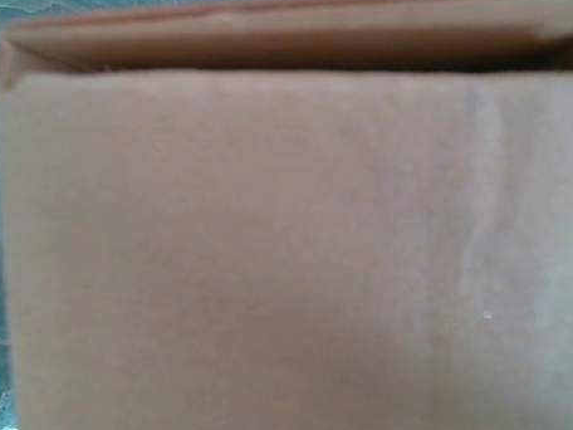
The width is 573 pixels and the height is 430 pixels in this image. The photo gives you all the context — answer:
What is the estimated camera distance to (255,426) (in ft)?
0.159

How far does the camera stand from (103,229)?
0.155 ft

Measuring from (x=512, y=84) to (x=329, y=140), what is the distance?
0.017 m

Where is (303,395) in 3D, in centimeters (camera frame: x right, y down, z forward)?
(0.2, 1.8, 4.8)

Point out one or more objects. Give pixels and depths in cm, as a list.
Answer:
- plain side wall (318,308): 4.8 cm

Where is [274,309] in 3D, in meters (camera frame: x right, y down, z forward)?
(-0.001, 0.009, 0.048)

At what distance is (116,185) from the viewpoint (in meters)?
0.047

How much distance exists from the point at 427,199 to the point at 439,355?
0.050ft

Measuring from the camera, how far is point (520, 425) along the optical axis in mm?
48

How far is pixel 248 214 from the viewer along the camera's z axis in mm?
47

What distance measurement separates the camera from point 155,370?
0.158 feet

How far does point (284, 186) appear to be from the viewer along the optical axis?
47 millimetres

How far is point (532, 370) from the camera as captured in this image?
1.88 inches
